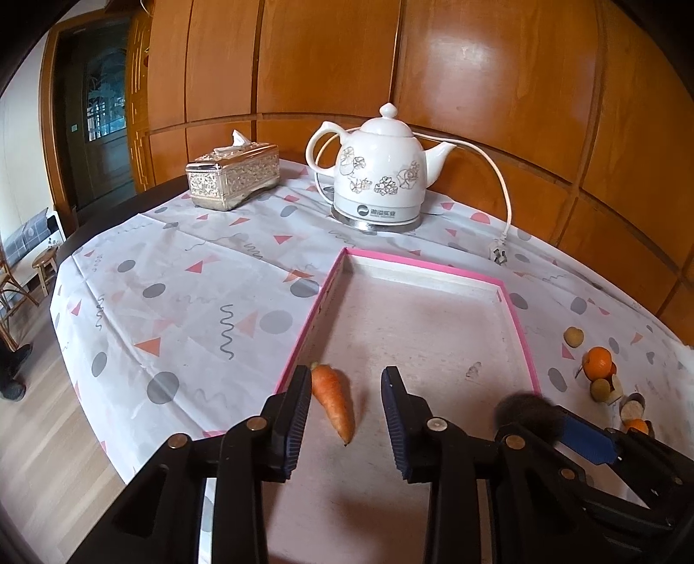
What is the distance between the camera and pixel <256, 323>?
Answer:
Approx. 9 inches
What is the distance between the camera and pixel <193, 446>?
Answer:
Approx. 3 inches
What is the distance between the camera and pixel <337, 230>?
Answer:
Approx. 15 inches
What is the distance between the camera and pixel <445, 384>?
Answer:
Approx. 8 inches
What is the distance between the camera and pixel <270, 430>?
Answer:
Approx. 3 inches
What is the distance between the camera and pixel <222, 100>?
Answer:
Approx. 22 inches
